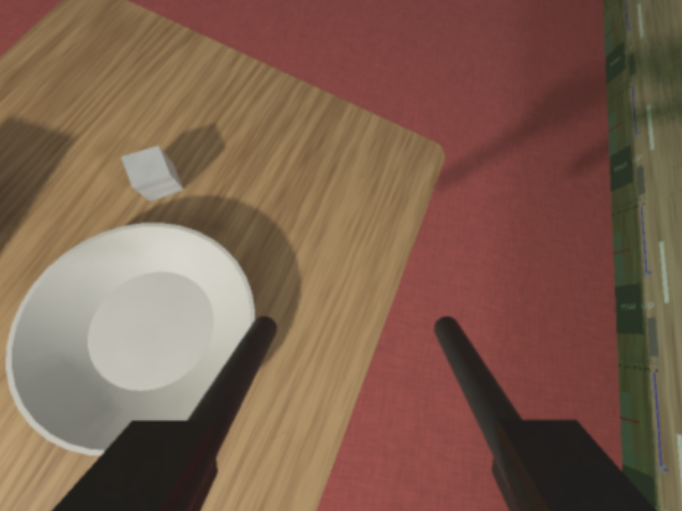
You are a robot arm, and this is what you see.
Input: Figure out the three-component gripper-frame offset to the plate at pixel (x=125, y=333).
Output: 0.170 metres left, 0.037 metres down, 0.060 metres forward
Input: Determine the left-right offset of the cube at pixel (x=152, y=173) from the fingertips.
Output: 0.158 metres left
Input: Looking at this frame, how far are the fingertips from the spot at (x=332, y=374)?
Output: 0.106 metres
Input: how far ahead along the gripper direction is the cube at pixel (x=152, y=173)
Output: 0.099 metres
Input: How distant is the spot at (x=261, y=254) from the gripper fingertips?
Output: 0.135 metres
